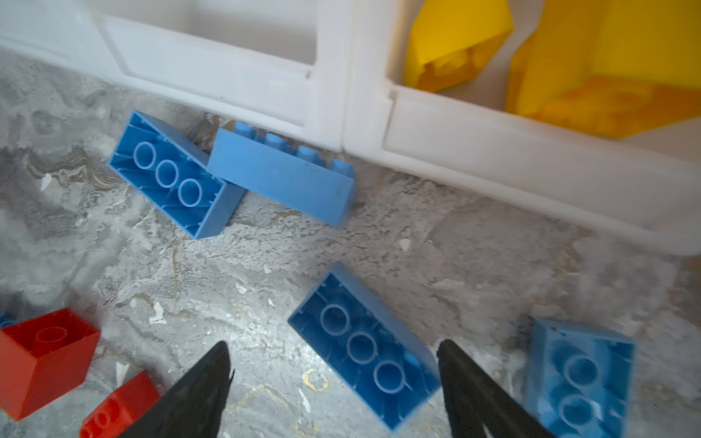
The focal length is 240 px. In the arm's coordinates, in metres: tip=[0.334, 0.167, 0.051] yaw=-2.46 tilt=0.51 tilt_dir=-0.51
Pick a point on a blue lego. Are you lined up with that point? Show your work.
Blue lego: pixel (344, 323)
Where the gripper would land: (338, 334)
Gap right in the image ≈ 0.002 m
Gap up in the image ≈ 0.005 m
Image right, in the arm's axes = (cos(yaw), sin(yaw)) = (cos(-2.46), sin(-2.46)) = (-0.777, -0.630)
Image up, in the arm's axes = (-sin(yaw), cos(yaw)) = (0.630, -0.777)
Move = gap right * image right + gap up * image up = 0.002 * (-0.777, -0.630) + 0.005 * (0.630, -0.777) = (0.002, -0.005) m
Goal = tip + move = (0.334, 0.167) + (0.002, -0.005) = (0.336, 0.162) m
Distance to move = sqrt(0.002^2 + (-0.005)^2) = 0.005 m
Lined up (within 0.02 m)? 0.005 < 0.02, so yes
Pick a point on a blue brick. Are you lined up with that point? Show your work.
Blue brick: pixel (580, 361)
Where the gripper would land: (338, 334)
Gap right in the image ≈ 0.102 m
Gap up in the image ≈ -0.008 m
Image right, in the arm's axes = (cos(yaw), sin(yaw)) = (cos(-2.46), sin(-2.46)) = (-0.777, -0.630)
Image up, in the arm's axes = (-sin(yaw), cos(yaw)) = (0.630, -0.777)
Move = gap right * image right + gap up * image up = 0.102 * (-0.777, -0.630) + (-0.008) * (0.630, -0.777) = (-0.084, -0.058) m
Goal = tip + move = (0.334, 0.167) + (-0.084, -0.058) = (0.250, 0.109) m
Distance to move = sqrt((-0.084)^2 + (-0.058)^2) = 0.102 m
Lined up (within 0.02 m)? 0.102 >= 0.02, so no
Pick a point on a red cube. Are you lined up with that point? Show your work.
Red cube: pixel (47, 345)
Where the gripper would land: (338, 334)
Gap right in the image ≈ -0.169 m
Gap up in the image ≈ -0.020 m
Image right, in the arm's axes = (cos(yaw), sin(yaw)) = (cos(-2.46), sin(-2.46)) = (-0.777, -0.630)
Image up, in the arm's axes = (-sin(yaw), cos(yaw)) = (0.630, -0.777)
Move = gap right * image right + gap up * image up = -0.169 * (-0.777, -0.630) + (-0.020) * (0.630, -0.777) = (0.119, 0.122) m
Goal = tip + move = (0.334, 0.167) + (0.119, 0.122) = (0.453, 0.289) m
Distance to move = sqrt(0.119^2 + 0.122^2) = 0.170 m
Lined up (within 0.02 m)? 0.170 >= 0.02, so no
